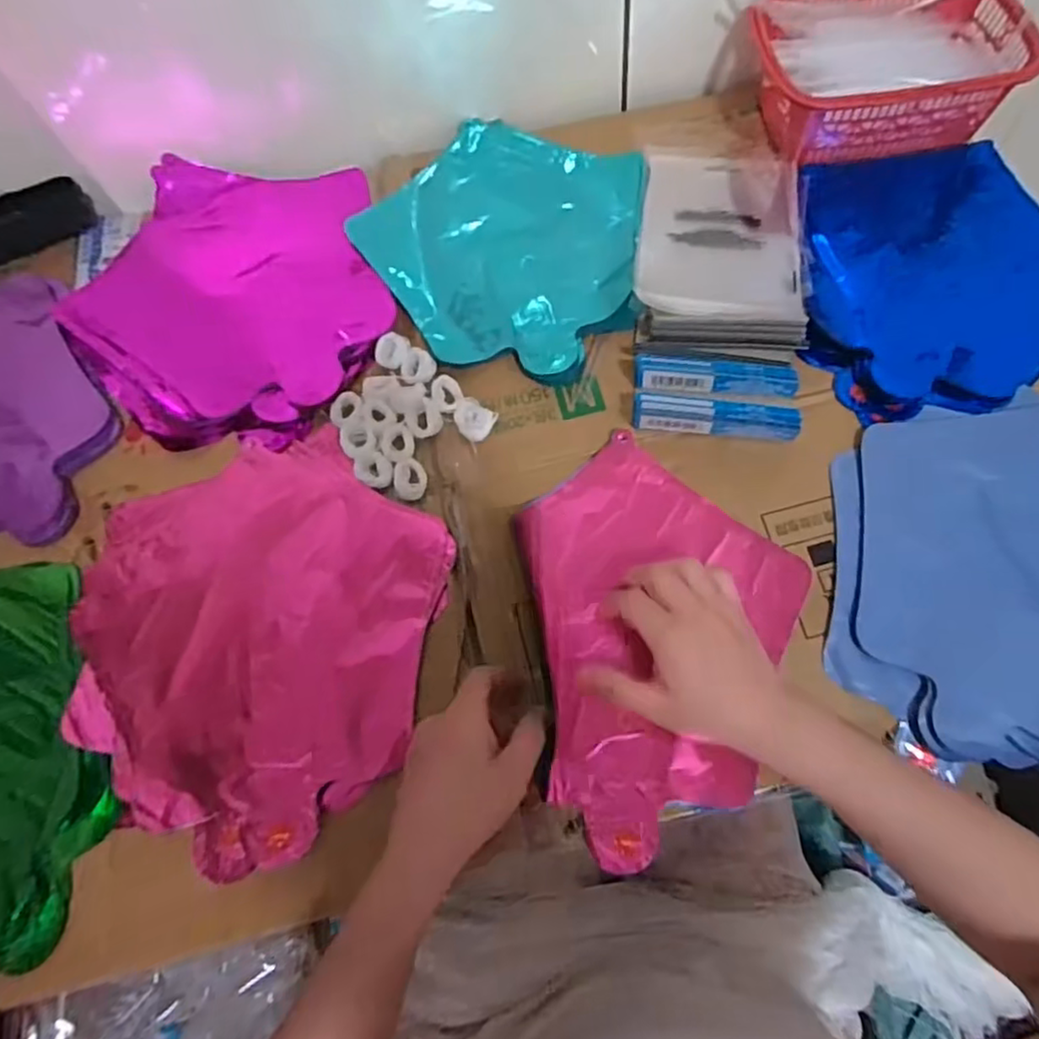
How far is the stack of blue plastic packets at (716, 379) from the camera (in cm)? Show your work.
Edge pixels: (634, 372), (799, 379)
Physical size ≈ 11.7 cm
Apparent size = sqrt((799 - 634)^2 + (379 - 372)^2) = 165 px
Focal length ≈ 680 px
Distance from the camera = focal length * physical size / apparent size = 680 * 11.7 / 165 = 48.2 cm
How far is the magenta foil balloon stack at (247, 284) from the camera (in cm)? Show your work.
Edge pixels: (56, 308), (397, 308)
Physical size ≈ 26.6 cm
Apparent size = 397 - 56 = 341 px
Distance from the camera = focal length * physical size / apparent size = 680 * 26.6 / 341 = 53.0 cm
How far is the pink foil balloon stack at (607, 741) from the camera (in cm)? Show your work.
Edge pixels: (607, 440), (654, 859)
Physical size ≈ 27.7 cm
Apparent size = sqrt((654 - 607)^2 + (859 - 440)^2) = 422 px
Distance from the camera = focal length * physical size / apparent size = 680 * 27.7 / 422 = 44.6 cm
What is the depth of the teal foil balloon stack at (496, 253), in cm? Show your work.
Edge pixels: (345, 232), (640, 232)
Physical size ≈ 23.4 cm
Apparent size = 640 - 345 = 295 px
Distance from the camera = focal length * physical size / apparent size = 680 * 23.4 / 295 = 53.9 cm
